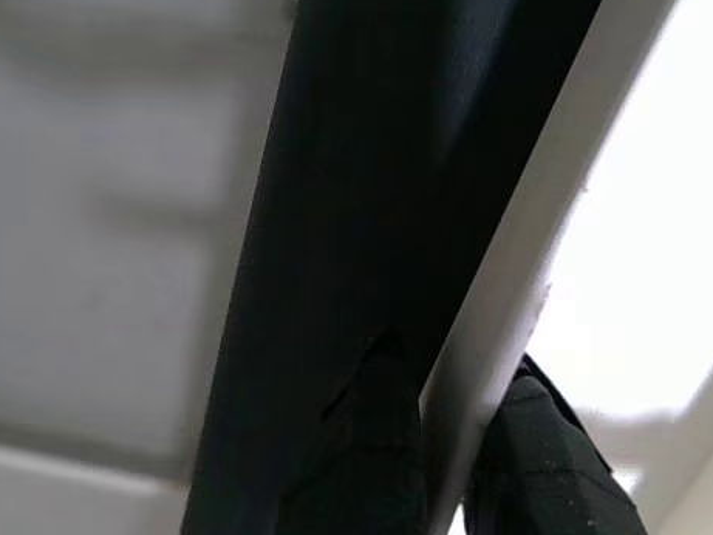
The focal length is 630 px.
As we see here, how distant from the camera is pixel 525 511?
0.061m

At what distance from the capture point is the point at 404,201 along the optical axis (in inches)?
3.75

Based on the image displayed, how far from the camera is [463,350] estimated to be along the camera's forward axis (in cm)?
7.8

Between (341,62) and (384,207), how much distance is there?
0.073 ft

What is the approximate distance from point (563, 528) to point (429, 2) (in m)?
0.071

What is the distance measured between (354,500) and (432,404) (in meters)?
0.025

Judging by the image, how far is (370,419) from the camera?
0.068m

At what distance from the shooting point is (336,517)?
0.196ft

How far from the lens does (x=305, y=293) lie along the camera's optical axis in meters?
0.100

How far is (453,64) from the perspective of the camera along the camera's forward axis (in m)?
0.090

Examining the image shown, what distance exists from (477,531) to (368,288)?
0.133ft

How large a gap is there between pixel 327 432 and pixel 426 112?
49 mm

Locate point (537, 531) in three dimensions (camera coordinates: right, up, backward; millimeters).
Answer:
(18, -26, -59)

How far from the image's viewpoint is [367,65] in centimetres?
9.2

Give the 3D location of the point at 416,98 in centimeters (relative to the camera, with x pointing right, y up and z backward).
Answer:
(0.9, 2.5, -9.2)

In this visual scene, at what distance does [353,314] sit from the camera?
10.0cm

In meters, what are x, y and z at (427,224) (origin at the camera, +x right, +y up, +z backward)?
(0.011, 0.006, -0.096)
